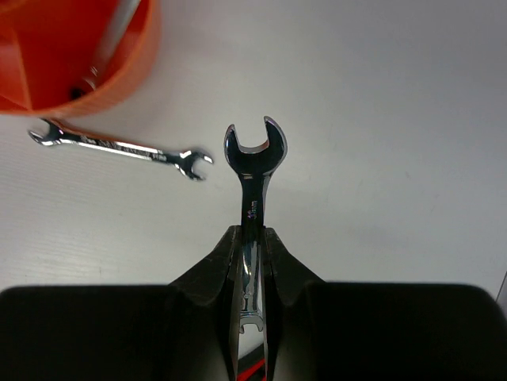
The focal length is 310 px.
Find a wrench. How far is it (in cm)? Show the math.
Pixel: (60, 134)
Edges: (48, 131), (193, 164)
Apparent span = sqrt((193 - 48)^2 + (164 - 131)^2) = 149 px
Real span ≈ 12.3 cm
Distance = focal length * real span / apparent span = 310 * 12.3 / 149 = 25.6 cm
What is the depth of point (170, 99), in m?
0.274
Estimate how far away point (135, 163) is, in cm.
27.7
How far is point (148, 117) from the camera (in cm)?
27.3
